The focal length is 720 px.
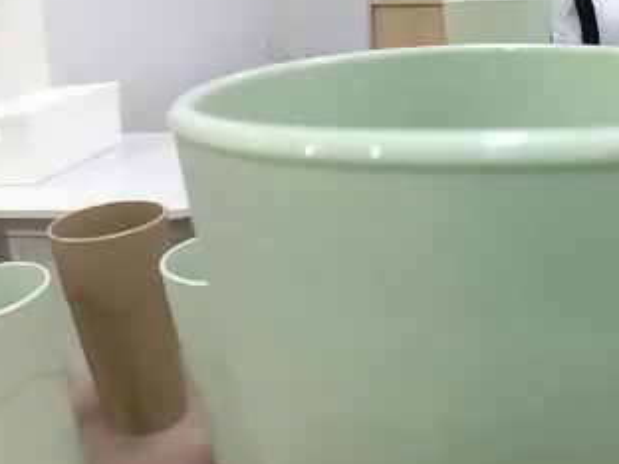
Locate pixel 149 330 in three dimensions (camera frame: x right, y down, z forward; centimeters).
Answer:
(-11.6, 6.9, 50.7)

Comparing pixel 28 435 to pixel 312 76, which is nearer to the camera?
pixel 312 76

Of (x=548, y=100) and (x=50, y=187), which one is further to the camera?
(x=50, y=187)

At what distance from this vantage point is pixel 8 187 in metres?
1.380

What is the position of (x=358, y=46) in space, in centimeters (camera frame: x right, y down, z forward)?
(23.3, -96.1, 365.7)

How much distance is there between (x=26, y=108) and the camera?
4.730ft

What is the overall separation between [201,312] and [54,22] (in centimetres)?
183.7

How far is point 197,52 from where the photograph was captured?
2854mm

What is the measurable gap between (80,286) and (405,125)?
40.6 centimetres

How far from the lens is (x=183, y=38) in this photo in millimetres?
2725

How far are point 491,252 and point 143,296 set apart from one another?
0.463 metres

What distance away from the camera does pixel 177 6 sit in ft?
8.749

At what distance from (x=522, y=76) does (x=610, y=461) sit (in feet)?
0.231

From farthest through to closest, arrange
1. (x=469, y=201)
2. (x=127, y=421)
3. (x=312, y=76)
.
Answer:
(x=127, y=421), (x=312, y=76), (x=469, y=201)

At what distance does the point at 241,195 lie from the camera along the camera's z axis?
63mm

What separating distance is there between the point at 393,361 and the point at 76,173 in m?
1.455

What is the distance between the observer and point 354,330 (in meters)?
0.062

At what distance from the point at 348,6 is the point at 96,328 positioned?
336.1cm

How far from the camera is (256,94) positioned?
10.2 cm

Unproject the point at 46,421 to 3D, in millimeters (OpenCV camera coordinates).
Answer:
(-156, 107, 393)

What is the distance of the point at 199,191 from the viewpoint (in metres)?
0.070

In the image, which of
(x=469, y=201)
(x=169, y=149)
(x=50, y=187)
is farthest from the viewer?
(x=169, y=149)
